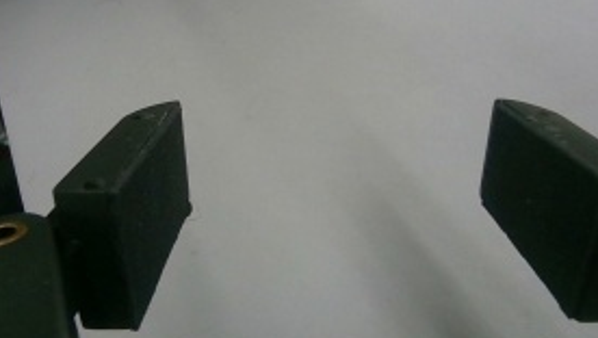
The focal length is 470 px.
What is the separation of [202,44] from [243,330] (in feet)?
0.475

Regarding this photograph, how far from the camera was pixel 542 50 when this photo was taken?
179 millimetres

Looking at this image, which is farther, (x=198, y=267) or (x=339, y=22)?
(x=339, y=22)

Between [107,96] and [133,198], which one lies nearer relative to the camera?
[133,198]

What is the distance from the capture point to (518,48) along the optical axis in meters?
0.183

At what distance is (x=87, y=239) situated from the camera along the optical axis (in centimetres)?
7.1

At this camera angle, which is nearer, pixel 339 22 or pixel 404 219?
pixel 404 219

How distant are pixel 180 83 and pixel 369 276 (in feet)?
0.430

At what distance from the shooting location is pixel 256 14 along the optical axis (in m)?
0.237

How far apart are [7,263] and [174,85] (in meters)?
0.171

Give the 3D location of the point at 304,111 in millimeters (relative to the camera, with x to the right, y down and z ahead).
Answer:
(2, -24, 195)

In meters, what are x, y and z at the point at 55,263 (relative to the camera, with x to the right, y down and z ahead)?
(-0.033, 0.013, 0.064)

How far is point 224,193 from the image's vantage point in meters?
0.184

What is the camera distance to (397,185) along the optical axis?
166 mm

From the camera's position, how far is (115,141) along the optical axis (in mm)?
85

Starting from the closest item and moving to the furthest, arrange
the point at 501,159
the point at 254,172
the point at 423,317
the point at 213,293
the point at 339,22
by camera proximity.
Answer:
the point at 501,159 → the point at 423,317 → the point at 213,293 → the point at 254,172 → the point at 339,22

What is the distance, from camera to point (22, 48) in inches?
11.03

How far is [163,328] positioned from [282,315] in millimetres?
42

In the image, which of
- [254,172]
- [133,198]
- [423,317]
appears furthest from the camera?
[254,172]

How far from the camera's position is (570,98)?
165mm

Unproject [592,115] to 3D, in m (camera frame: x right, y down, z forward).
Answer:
(0.101, -0.018, 0.160)

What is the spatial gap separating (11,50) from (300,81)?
0.638ft

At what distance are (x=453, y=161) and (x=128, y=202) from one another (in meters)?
0.122
